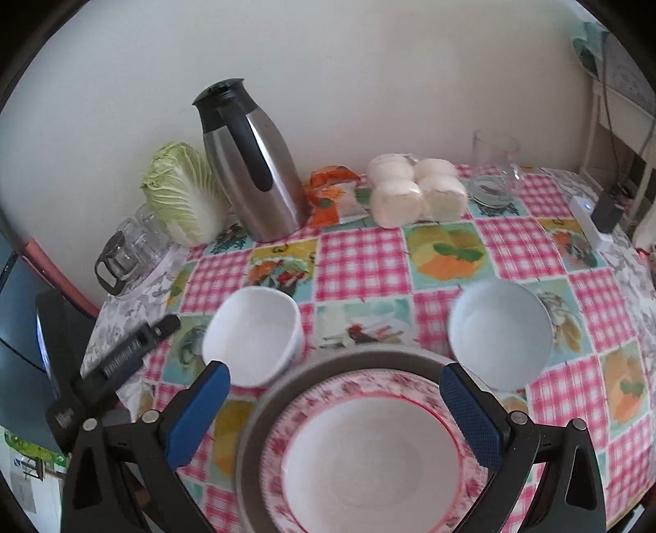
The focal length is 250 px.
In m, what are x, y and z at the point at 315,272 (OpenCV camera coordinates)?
(-0.024, -0.023, 0.351)

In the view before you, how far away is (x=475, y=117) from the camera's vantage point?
1.203 feet

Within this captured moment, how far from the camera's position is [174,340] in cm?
34.2

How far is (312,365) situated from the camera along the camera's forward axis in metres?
0.213

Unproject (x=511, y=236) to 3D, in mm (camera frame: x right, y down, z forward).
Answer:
(267, -79, 302)

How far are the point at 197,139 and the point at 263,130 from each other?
0.261m

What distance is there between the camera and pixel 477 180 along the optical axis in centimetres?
34.2

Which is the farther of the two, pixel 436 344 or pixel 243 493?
pixel 436 344

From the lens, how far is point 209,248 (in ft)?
1.500

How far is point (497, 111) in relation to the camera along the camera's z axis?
1.116 feet

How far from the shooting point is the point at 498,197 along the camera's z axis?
331mm

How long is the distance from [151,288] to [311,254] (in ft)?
1.214

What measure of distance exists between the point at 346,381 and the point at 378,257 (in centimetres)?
18.7

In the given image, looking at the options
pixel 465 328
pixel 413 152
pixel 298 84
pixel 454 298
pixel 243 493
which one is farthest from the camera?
pixel 413 152

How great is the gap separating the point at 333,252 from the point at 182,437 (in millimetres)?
321

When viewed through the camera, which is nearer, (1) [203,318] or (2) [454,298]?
(2) [454,298]

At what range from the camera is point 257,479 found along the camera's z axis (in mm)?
159
